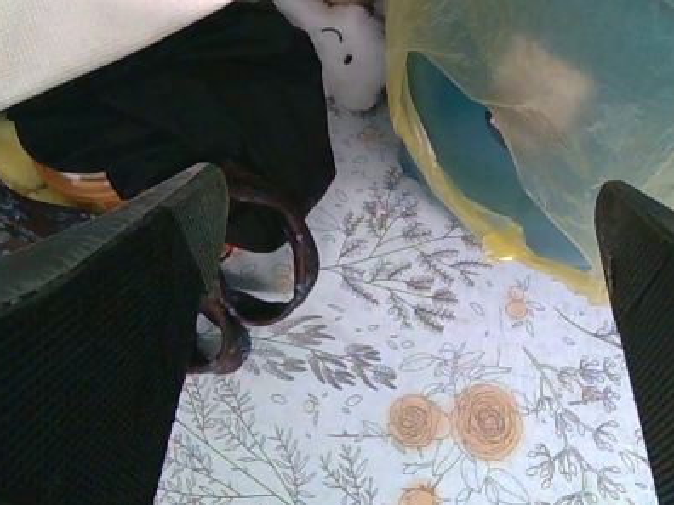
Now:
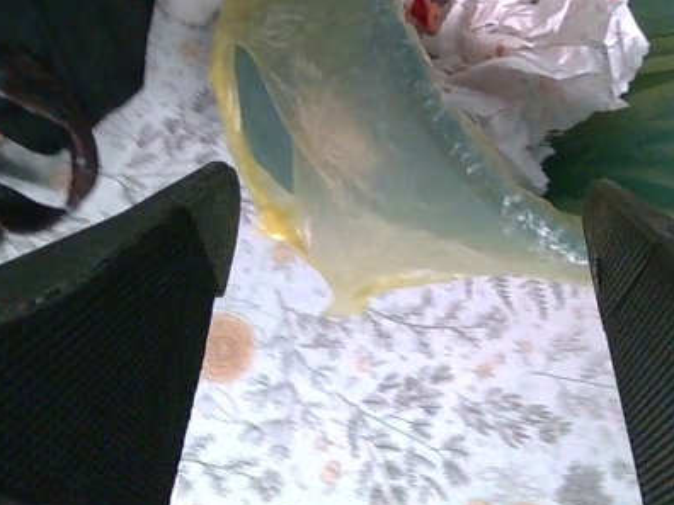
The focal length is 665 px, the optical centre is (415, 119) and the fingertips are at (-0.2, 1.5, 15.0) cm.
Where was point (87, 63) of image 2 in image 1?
[282, 158]
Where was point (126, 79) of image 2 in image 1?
[320, 168]
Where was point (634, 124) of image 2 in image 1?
out of view
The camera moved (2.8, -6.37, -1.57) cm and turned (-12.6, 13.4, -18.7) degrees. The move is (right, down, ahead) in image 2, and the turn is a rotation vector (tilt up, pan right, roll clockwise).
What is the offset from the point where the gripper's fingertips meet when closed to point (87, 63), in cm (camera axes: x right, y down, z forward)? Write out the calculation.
In image 1: (282, 158)
Lens distortion: small
Corrected for the turn = (282, 158) rotated by (12.6, -13.4, 18.7) degrees = (126, -67)
Parallax in y = -67 - 63 = -130 px
Pixels from centre = -67 - 119 = -186 px
Depth = (focal length * move down - pixels from centre * move ahead) / parallax = (665 * (-6.37) - (-186) * (-1.57)) / (-130) = (-4236.05 - 292.02) / (-130) = -4528.07 / (-130) = 34.8 cm
Right of the camera = (x - centre x) * depth / focal length = (87 - 415) * 34.8 / 665 = -17.2 cm
Down from the camera = (y - centre y) * depth / focal length = (63 - 119) * 34.8 / 665 = -2.9 cm
From the fingertips = (right, down, depth) - fingertips = (-17.2, -2.9, 34.8) - (-0.2, 1.5, 15.0) = (-17.0, -4.4, 19.8) cm
Would closing now pinch that exact spot? no
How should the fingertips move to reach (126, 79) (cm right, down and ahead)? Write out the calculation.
In image 1: (320, 168)
Lens distortion: small
Corrected for the turn = (320, 168) rotated by (12.6, -13.4, 18.7) degrees = (165, -41)
Parallax in y = -41 - 79 = -120 px
Pixels from centre = -41 - 119 = -160 px
Depth = (focal length * move down - pixels from centre * move ahead) / parallax = (665 * (-6.37) - (-160) * (-1.57)) / (-120) = (-4236.05 - 251.2) / (-120) = -4487.25 / (-120) = 37.4 cm
Right of the camera: about -16.4 cm
Down from the camera: about -2.3 cm
From the fingertips = (right, down, depth) - fingertips = (-16.4, -2.3, 37.4) - (-0.2, 1.5, 15.0) = (-16.2, -3.8, 22.4) cm
Would closing now pinch that exact spot? no
